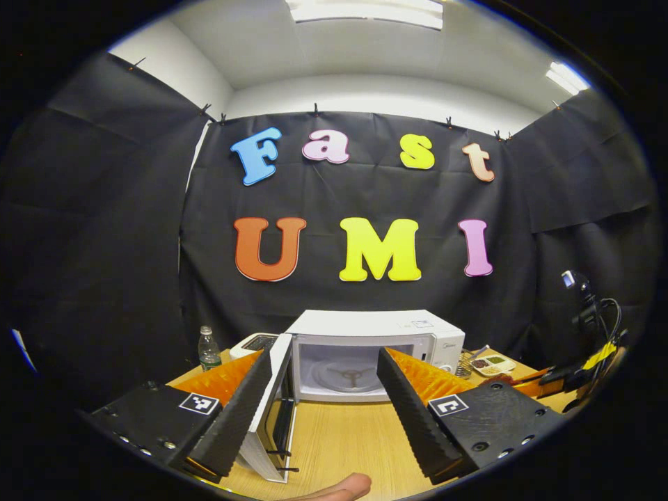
Measured from the camera, pixel (369, 293) is 83.6 cm away.
Measured from the camera, pixel (253, 150) is 90.2 cm away.
Measured from the camera, pixel (342, 181) is 89.7 cm away.
